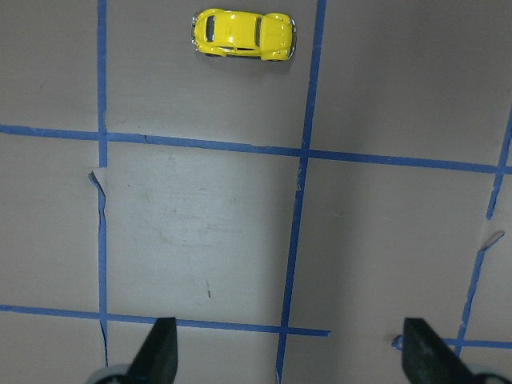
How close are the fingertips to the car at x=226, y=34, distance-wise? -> 32.2cm
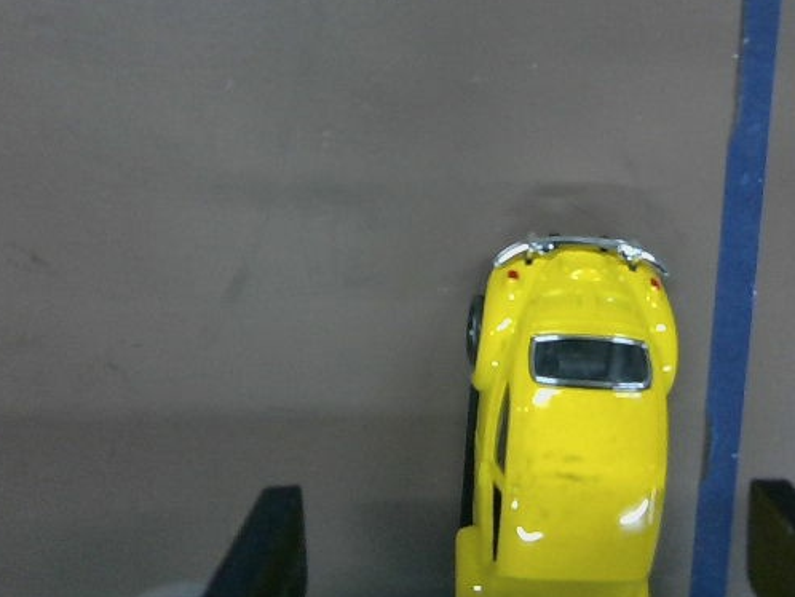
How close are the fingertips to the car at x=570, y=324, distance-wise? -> 4.0cm
